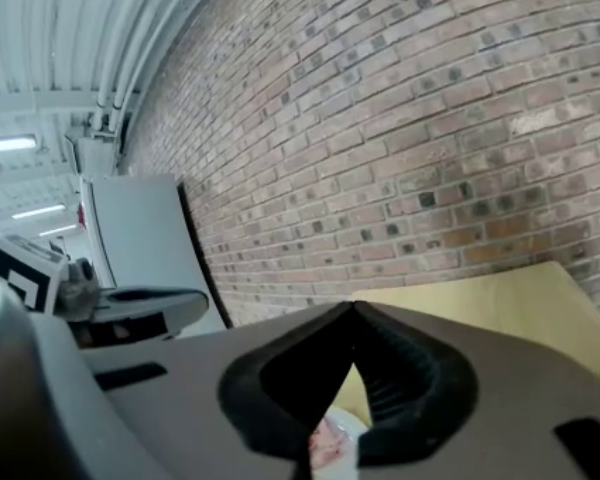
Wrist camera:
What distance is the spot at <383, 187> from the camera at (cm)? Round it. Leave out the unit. 55
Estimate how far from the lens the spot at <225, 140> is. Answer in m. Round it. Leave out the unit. 0.94
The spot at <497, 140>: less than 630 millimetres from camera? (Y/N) Y
